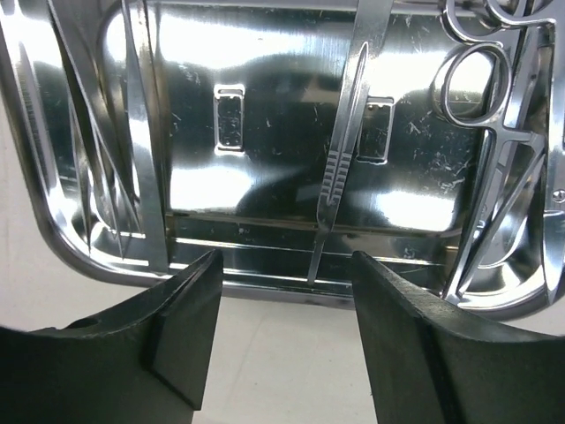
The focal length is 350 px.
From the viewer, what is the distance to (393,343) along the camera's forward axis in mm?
90

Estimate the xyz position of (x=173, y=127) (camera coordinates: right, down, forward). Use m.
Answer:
(-0.050, -0.038, 0.148)

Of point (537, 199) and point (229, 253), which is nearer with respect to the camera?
point (537, 199)

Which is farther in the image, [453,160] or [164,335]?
[453,160]

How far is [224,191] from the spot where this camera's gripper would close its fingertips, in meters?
0.041

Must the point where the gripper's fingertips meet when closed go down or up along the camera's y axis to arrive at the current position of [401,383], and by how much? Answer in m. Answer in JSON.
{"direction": "down", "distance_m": 0.023}

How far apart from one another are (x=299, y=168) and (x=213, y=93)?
4.7 cm

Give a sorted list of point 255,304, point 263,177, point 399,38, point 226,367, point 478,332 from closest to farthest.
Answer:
point 478,332, point 399,38, point 263,177, point 255,304, point 226,367

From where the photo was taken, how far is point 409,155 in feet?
0.465

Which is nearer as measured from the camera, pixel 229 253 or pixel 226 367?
pixel 229 253

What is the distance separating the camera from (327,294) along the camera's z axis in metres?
0.171

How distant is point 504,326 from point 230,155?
116 mm

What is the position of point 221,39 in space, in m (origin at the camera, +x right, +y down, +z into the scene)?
(-0.026, -0.068, 0.132)

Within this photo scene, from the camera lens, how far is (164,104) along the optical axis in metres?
0.144

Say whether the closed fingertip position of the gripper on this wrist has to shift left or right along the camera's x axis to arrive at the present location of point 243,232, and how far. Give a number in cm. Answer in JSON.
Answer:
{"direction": "left", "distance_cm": 2.1}

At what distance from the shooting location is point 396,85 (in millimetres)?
131

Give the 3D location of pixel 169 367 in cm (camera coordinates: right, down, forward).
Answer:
(-2.9, 3.6, 8.3)

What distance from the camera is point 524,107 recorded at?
12.7 centimetres

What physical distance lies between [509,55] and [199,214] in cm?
13.8

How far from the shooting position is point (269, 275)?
0.172 meters

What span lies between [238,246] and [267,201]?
0.028m

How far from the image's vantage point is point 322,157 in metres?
0.146

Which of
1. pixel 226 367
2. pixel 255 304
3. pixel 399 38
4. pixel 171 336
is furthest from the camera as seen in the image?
pixel 226 367

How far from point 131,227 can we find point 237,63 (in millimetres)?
93

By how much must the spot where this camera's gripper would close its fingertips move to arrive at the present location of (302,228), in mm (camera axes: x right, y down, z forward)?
(7, -13, 11)

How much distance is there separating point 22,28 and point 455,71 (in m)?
0.168

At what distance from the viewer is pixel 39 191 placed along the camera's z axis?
0.530ft
